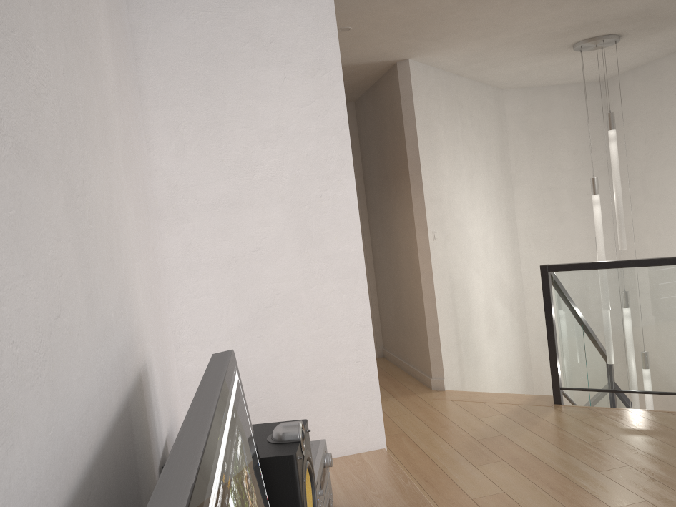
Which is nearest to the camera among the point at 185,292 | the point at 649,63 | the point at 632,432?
the point at 185,292

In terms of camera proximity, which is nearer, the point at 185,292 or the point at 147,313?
the point at 147,313

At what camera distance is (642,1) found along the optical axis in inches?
168

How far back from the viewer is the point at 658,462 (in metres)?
3.38

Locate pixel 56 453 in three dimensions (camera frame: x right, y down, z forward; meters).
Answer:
(-0.22, 0.16, 0.50)

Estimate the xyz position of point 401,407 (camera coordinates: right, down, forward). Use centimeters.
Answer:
(49, 119, 489)

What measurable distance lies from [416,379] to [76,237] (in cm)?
518

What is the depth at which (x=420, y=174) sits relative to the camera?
5.12 meters

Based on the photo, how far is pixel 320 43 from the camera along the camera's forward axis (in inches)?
75.6

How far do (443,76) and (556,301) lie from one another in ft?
7.55

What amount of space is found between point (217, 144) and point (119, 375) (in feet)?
3.72

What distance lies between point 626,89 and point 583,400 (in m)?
3.58

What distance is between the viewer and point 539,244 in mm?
7077

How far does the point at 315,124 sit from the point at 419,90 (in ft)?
11.4

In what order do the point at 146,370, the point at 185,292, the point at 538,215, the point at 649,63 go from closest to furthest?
the point at 146,370 → the point at 185,292 → the point at 649,63 → the point at 538,215

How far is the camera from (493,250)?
637 centimetres

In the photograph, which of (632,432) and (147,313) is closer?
(147,313)

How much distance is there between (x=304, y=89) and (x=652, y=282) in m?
3.15

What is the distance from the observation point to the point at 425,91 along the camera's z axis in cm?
529

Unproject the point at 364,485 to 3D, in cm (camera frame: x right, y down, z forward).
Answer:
(7, 64, 173)

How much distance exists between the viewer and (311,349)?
1938mm

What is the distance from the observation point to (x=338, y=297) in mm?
1950

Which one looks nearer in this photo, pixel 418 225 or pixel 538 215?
pixel 418 225
